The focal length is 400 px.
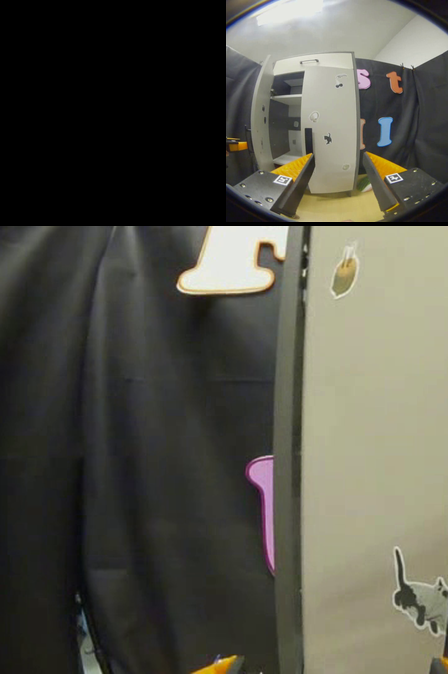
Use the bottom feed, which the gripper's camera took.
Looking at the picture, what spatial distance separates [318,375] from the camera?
0.285 meters

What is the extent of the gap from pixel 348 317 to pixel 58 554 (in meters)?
0.589

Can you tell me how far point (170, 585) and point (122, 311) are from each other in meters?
0.581

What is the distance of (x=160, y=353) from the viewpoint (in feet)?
2.299

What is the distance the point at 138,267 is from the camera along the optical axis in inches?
28.29

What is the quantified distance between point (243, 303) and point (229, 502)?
0.397 m

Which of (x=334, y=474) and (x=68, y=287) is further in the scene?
(x=68, y=287)

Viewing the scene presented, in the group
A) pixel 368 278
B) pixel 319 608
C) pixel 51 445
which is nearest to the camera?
pixel 368 278

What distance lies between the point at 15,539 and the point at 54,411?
0.235 meters

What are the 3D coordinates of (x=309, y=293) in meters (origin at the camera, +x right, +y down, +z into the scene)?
(0.062, -0.150, 0.306)

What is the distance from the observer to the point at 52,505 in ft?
2.015

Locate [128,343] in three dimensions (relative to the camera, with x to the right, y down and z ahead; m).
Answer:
(-0.187, -0.222, 0.705)

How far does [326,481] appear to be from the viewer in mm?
270

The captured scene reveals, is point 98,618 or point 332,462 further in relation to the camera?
point 98,618

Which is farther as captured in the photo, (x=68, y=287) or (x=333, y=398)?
(x=68, y=287)

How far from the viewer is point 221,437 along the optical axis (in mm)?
688

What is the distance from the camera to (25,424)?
0.578m

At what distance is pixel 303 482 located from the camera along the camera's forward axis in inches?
11.93

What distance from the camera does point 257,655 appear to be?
0.672m

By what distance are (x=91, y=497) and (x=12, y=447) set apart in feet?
0.591

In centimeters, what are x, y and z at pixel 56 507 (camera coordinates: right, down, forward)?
(-28.6, 9.6, 62.0)

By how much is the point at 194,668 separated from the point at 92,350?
707 mm

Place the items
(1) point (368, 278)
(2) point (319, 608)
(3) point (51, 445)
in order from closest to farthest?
(1) point (368, 278) → (2) point (319, 608) → (3) point (51, 445)
